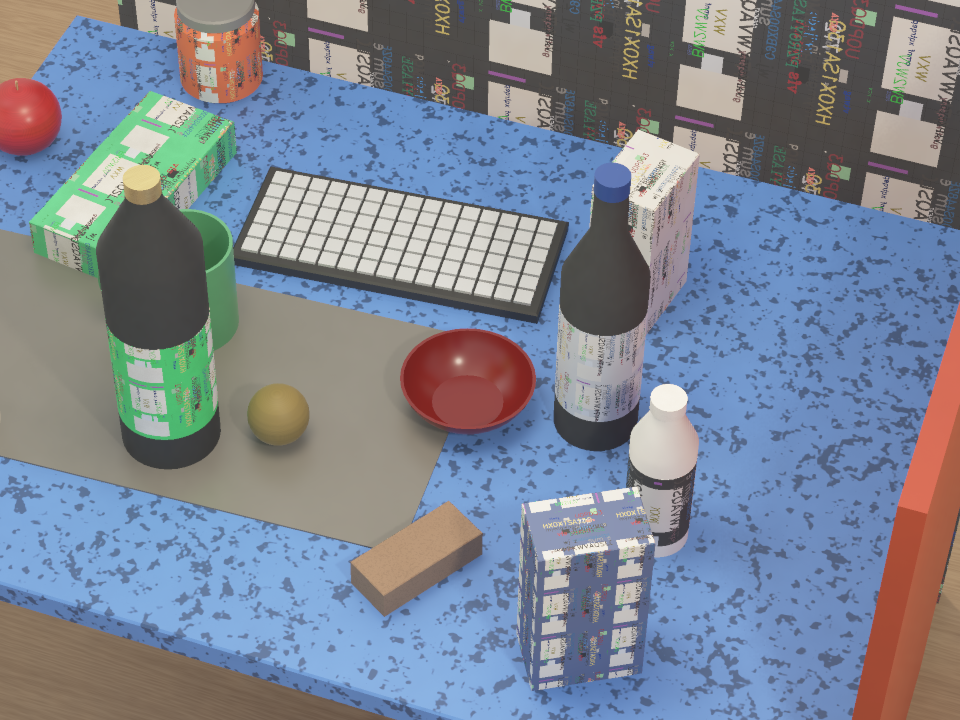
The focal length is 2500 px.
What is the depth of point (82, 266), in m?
2.36
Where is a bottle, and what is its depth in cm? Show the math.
Position in the image: (158, 327)
Opposite edges: (106, 322), (209, 311)
Size in the image = √((209 − 106)² + (322 − 311)²) = 104 px
Actual size ≈ 8.6 cm
Depth = focal length × actual size ÷ size in the image = 2500 × 8.6 ÷ 104 = 206.7 cm
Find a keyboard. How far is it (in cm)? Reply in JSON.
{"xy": [401, 244], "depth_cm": 237.6}
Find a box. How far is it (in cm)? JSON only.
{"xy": [137, 139], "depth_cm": 243.0}
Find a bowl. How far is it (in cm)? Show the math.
Position in the image: (468, 380)
Opposite edges: (400, 381), (535, 381)
Size in the image = 535 − 400 = 135 px
Actual size ≈ 12.1 cm
Depth = focal length × actual size ÷ size in the image = 2500 × 12.1 ÷ 135 = 224.1 cm
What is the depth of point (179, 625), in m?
2.09
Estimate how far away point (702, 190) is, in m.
2.46
